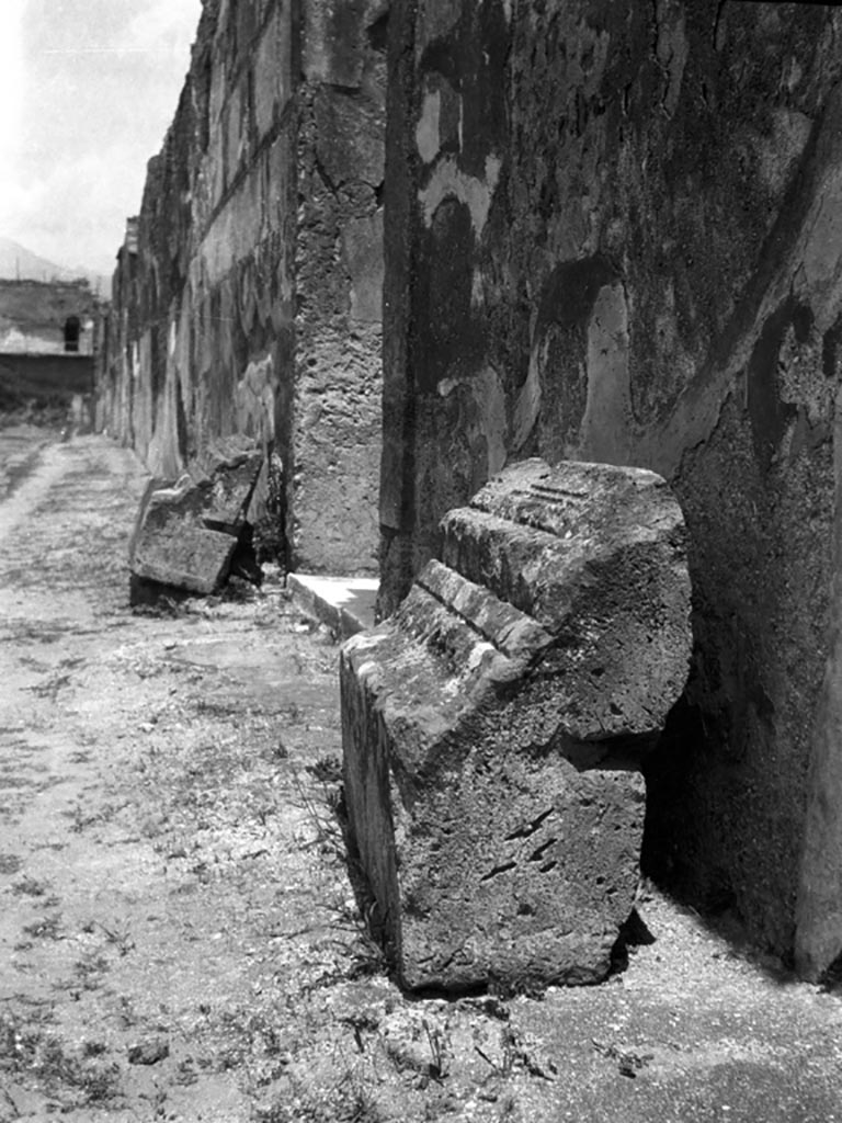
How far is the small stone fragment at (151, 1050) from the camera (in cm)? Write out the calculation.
Opposite edges: (127, 1057), (169, 1047)
Real size ≈ 5.5 cm
Apparent size = sqrt((169 - 127)^2 + (1057 - 1047)^2) = 43 px
Focal length ≈ 1370 px
Distance = focal length * real size / apparent size = 1370 * 5.5 / 43 = 175.2 cm
